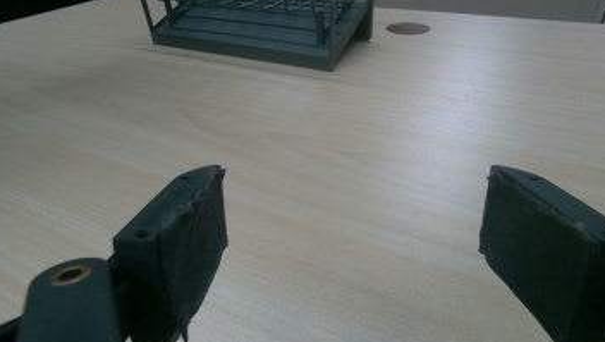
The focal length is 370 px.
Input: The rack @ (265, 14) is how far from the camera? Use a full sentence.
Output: The camera is separated from the rack @ (265, 14) by 15.3 inches.
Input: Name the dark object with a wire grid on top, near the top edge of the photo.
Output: A dark rack.
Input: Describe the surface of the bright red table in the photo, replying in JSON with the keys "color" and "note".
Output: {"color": "light beige wood grain", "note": "The table is not bright red; it has a pale wood-look surface."}
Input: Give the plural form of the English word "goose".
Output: Geese.
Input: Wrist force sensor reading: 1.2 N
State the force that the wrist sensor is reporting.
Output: 1.2 N
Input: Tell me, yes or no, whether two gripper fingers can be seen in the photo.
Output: Yes, two are visible.
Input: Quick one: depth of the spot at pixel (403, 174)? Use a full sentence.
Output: The distance between the lens and the spot at pixel (403, 174) is 8.3 inches.
